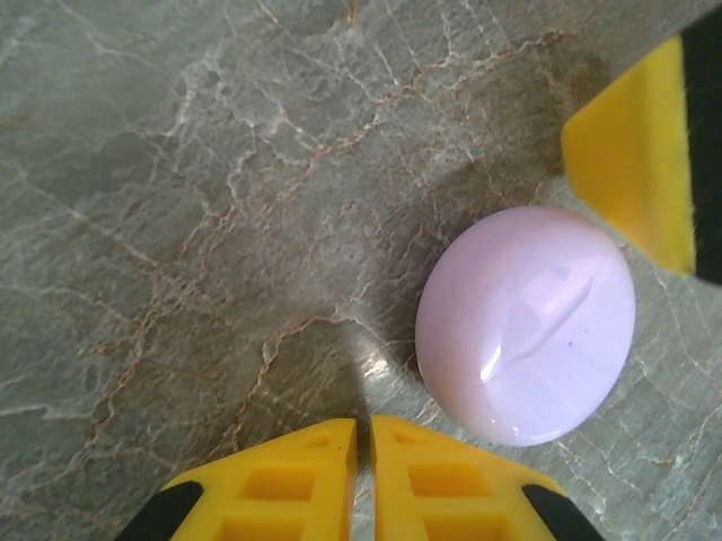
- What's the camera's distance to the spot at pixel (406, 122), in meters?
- The camera is 0.086 m from the spot at pixel (406, 122).
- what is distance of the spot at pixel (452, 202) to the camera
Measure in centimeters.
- Looks like 9.3 cm.
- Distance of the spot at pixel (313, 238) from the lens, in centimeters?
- 8.2 cm or so.
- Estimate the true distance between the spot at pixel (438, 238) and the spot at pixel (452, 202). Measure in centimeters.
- It comes to 0.8 cm.
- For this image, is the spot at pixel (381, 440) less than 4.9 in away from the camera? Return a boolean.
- true
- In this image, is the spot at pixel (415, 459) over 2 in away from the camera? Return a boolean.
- true
